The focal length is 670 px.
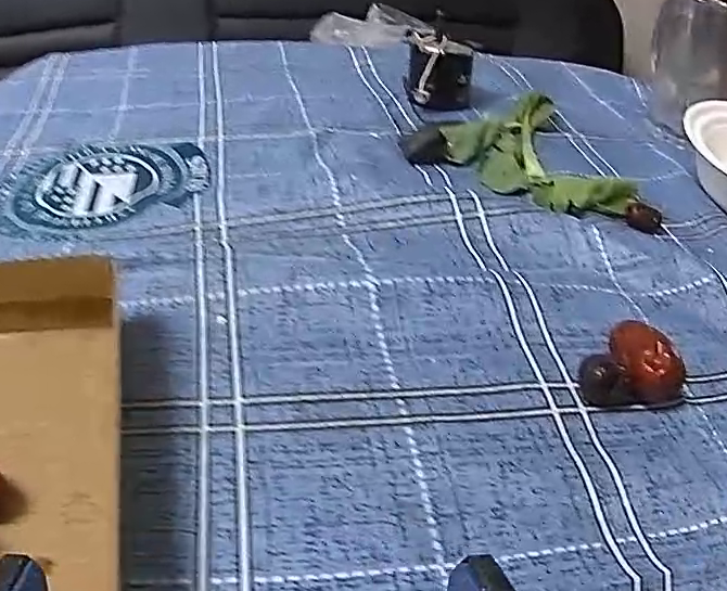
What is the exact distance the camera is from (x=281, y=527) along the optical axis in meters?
0.228

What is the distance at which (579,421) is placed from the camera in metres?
0.289

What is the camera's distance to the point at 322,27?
0.969m

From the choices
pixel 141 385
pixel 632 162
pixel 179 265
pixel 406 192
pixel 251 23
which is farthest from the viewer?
pixel 251 23

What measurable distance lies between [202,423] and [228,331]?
0.061 m

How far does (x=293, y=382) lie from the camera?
0.952ft

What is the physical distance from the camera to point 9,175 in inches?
17.10

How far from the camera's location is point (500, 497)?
9.83 inches

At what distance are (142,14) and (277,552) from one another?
4.175 ft

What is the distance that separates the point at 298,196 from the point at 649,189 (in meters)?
0.281

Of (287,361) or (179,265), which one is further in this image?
(179,265)

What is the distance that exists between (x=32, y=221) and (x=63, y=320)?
128 mm

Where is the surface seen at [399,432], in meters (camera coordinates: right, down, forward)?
(0.016, 0.056, 0.273)

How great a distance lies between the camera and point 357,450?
263 millimetres

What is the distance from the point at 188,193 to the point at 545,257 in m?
0.224

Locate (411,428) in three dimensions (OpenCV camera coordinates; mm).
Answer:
(21, 55, 275)

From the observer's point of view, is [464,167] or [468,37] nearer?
[464,167]

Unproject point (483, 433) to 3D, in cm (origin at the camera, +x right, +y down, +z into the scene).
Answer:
(5.2, 5.7, 27.7)

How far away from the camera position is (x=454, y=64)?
552mm

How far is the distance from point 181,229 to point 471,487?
0.747 feet

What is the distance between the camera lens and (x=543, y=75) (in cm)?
67.8

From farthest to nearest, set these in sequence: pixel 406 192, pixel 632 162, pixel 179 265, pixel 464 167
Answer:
pixel 632 162 > pixel 464 167 > pixel 406 192 > pixel 179 265
